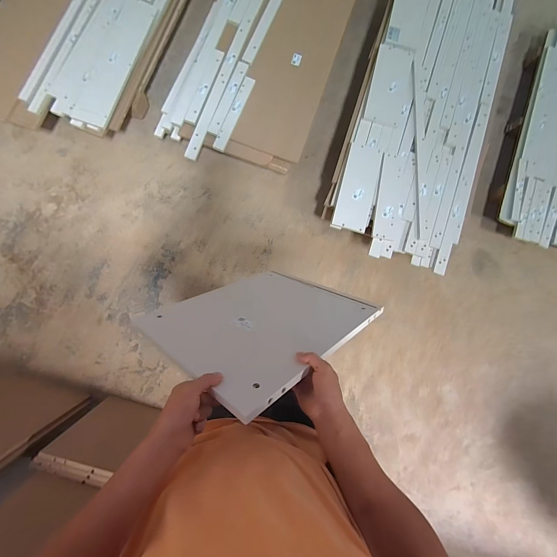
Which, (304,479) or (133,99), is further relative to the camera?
(133,99)

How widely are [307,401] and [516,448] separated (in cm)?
157.2

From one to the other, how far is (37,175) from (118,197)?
0.370 m

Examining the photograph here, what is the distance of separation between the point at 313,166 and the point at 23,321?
161.3cm

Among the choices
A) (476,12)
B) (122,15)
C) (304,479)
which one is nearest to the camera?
(304,479)

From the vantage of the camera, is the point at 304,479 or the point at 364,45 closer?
the point at 304,479

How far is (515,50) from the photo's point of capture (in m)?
1.815

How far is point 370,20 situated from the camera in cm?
172.7

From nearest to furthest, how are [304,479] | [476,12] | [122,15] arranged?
1. [304,479]
2. [122,15]
3. [476,12]

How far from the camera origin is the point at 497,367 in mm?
1488

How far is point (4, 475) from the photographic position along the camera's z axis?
0.865 meters

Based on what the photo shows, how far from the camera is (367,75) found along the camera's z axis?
142.1cm

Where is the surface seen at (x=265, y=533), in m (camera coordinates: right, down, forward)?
(-0.013, 0.248, 0.279)

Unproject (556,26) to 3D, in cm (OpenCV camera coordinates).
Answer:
(164.5, -149.1, 169.9)

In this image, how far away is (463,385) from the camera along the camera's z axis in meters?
1.464

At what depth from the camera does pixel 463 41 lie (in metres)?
1.487

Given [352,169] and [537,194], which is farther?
[537,194]

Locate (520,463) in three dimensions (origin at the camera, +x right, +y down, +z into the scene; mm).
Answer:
(1184, 904, 1402)

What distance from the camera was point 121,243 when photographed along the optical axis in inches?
55.58

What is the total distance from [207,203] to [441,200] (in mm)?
1136

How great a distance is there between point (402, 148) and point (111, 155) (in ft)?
4.690

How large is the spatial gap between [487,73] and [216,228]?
1590 millimetres

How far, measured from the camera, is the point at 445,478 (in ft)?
4.555
